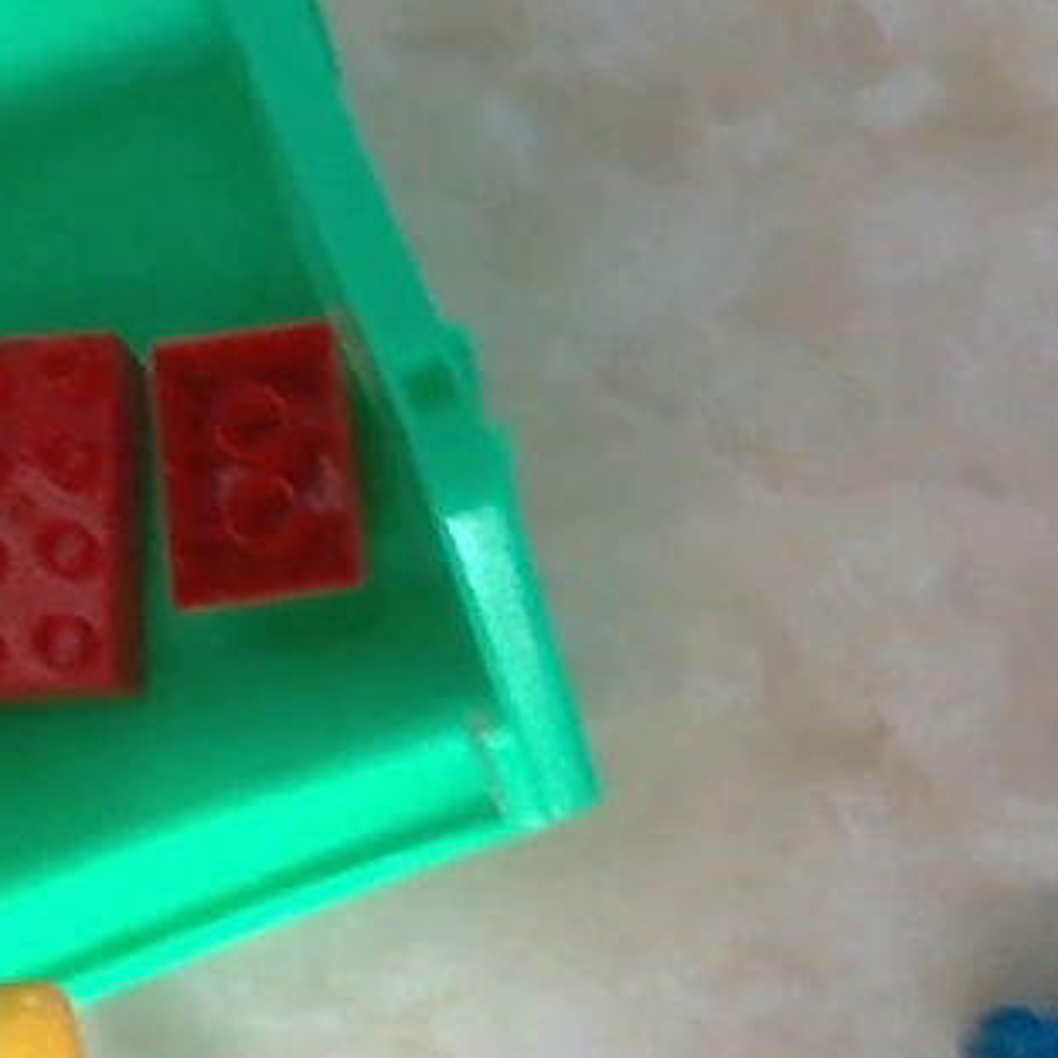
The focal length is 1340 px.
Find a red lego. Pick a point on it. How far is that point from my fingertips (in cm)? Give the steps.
Where the fingertips would meet: pixel (601, 1054), depth ≈ 9.3 cm
Red lego: pixel (35, 610), depth ≈ 22.5 cm
Ahead = object depth - fingertip depth = 22.5 - 9.3 = 13.2 cm
Right of the fingertips ≈ -9.5 cm
Down from the fingertips ≈ -2.5 cm
Total distance = sqrt(ahead^2 + right^2 + down^2) = sqrt(13.2^2 + (-9.5)^2 + (-2.5)^2) = 16.5 cm
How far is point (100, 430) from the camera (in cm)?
23.3
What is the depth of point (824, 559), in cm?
25.1
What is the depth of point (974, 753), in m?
0.243
